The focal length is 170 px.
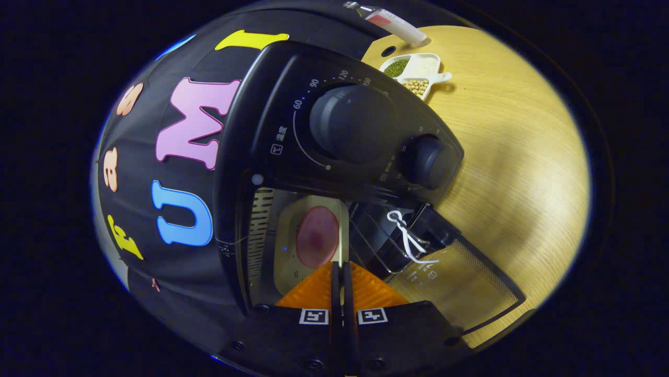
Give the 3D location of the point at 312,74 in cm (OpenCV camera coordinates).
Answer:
(-1.0, -5.4, 5.0)

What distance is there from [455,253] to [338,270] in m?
0.126

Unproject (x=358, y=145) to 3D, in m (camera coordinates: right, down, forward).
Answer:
(0.008, -0.023, 0.066)

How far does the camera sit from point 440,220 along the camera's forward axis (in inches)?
5.16

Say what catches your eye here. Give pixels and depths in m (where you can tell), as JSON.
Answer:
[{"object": "black toaster oven", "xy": [292, 131], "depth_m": 0.062}, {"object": "white cord", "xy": [407, 241]}, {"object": "cream plate", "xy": [287, 235]}, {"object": "wooden table", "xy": [512, 157]}]

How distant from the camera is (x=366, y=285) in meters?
0.099

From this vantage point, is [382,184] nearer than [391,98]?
No

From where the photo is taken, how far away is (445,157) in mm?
93

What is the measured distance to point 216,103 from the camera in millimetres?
375

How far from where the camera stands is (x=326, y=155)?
0.243 feet

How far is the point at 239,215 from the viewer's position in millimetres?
70

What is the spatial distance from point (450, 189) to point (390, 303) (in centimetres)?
15.3

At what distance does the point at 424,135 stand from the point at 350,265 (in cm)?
12.3

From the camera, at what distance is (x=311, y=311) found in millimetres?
63

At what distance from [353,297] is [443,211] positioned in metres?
0.148

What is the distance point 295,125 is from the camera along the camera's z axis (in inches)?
2.39

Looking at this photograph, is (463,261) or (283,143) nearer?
(283,143)

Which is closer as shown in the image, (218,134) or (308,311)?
(308,311)
